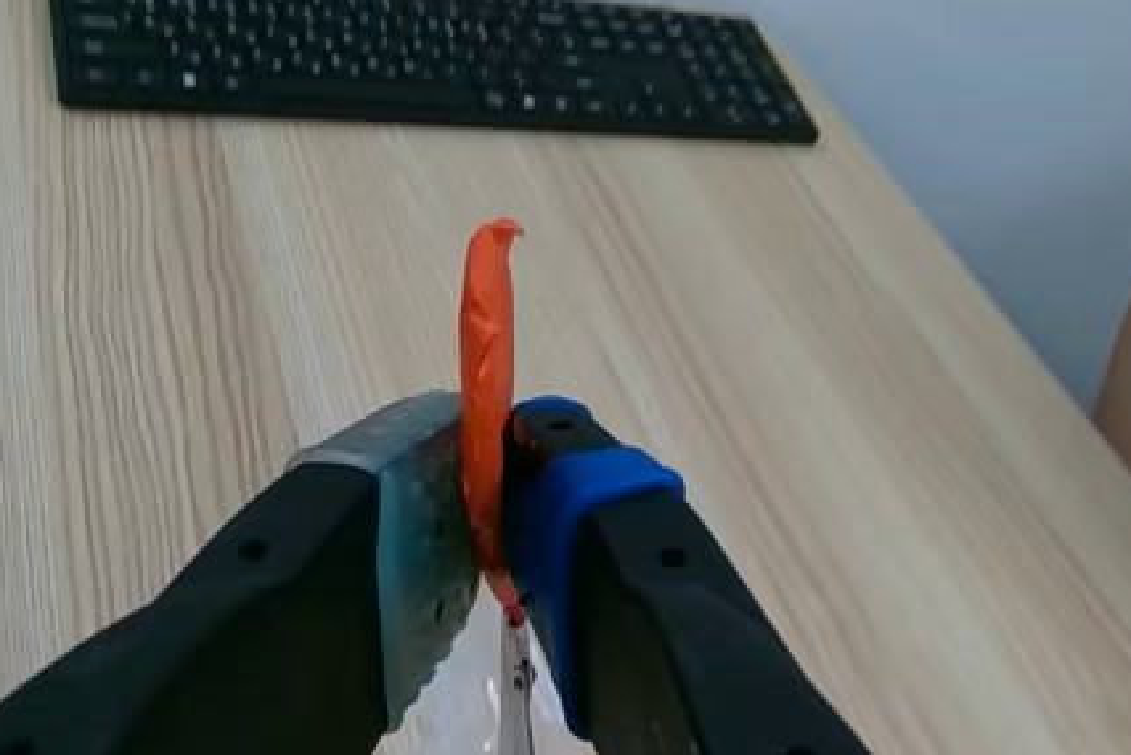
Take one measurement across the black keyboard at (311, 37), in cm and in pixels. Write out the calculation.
Actual span ≈ 40.5 cm
Opposite edges: (53, 25), (775, 61)
Apparent span = sqrt((775 - 53)^2 + (61 - 25)^2) = 723 px
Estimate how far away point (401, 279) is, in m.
0.445
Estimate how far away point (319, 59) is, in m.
0.510
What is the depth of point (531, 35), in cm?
58.1
